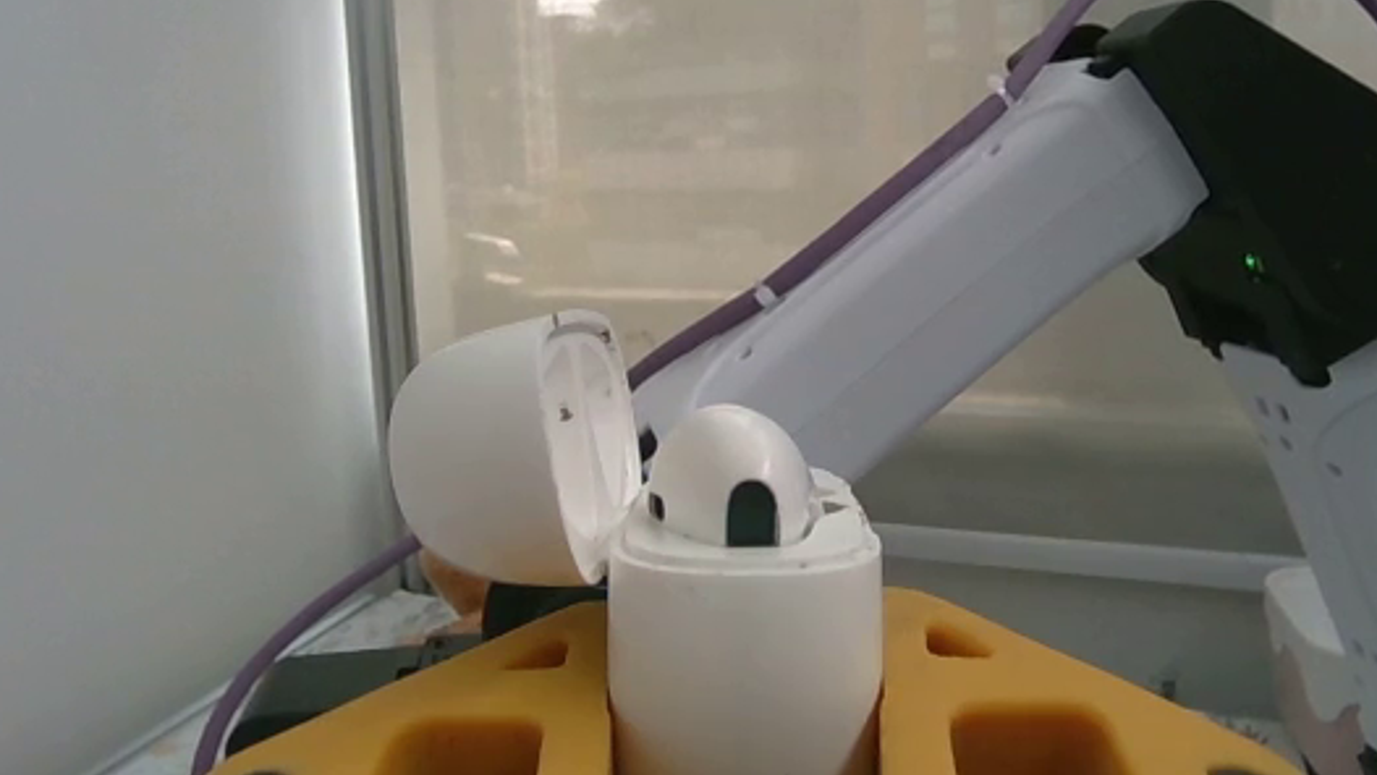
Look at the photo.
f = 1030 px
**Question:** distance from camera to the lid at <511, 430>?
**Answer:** Around 74 mm

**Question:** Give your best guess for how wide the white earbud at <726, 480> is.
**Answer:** Around 12 mm

